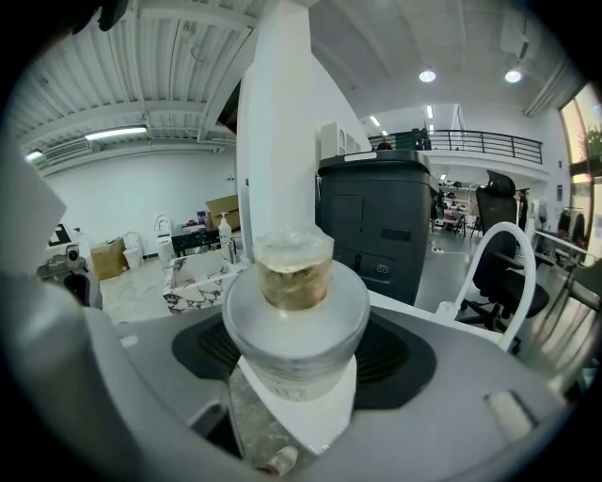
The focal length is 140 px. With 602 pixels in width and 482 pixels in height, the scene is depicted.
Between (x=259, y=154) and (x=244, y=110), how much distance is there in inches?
47.63

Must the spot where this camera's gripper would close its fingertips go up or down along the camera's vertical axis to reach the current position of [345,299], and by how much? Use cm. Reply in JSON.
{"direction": "up", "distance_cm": 2.3}

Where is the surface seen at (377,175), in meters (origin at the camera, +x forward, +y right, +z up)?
(0.513, 0.308, 0.254)

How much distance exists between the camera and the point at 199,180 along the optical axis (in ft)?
10.315

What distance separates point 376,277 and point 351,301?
63.2cm

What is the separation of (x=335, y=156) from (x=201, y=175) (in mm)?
4043

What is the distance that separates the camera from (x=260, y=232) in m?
0.631

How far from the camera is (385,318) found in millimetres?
61

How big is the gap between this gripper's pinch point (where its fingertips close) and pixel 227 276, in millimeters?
623

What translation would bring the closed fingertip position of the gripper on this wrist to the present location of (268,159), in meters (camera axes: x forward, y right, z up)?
(0.385, -0.120, 0.350)

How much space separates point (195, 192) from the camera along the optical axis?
10.299 ft

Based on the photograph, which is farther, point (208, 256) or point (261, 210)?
point (208, 256)

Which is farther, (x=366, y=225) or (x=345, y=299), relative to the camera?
(x=366, y=225)

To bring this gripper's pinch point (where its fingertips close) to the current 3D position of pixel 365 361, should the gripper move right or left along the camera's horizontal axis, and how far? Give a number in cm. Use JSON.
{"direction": "right", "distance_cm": 4.5}

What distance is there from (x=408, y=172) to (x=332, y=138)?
5.592 ft

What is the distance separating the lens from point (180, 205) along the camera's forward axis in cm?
296.8

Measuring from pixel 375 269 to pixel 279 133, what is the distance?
2.312 feet

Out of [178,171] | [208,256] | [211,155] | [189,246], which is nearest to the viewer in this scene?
[208,256]

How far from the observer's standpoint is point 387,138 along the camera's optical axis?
169.25 inches

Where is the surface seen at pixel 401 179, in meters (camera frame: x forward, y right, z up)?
(0.466, 0.386, 0.228)

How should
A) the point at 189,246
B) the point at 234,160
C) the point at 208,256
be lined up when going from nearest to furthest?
the point at 208,256, the point at 189,246, the point at 234,160

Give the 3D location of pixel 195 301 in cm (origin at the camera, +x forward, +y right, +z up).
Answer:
(51.5, -47.7, -28.5)

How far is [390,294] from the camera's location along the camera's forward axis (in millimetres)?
564

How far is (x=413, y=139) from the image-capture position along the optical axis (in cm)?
366.2

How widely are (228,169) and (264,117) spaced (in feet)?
12.843

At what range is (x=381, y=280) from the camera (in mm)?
580

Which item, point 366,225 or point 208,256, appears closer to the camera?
point 366,225
